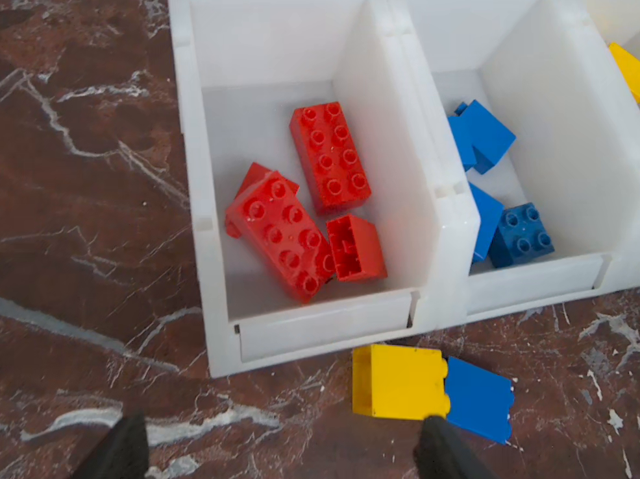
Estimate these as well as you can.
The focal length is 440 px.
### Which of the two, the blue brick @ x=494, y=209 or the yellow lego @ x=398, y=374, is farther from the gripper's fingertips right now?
blue brick

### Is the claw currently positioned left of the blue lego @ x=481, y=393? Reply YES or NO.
YES.

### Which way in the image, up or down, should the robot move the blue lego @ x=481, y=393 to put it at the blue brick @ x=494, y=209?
up

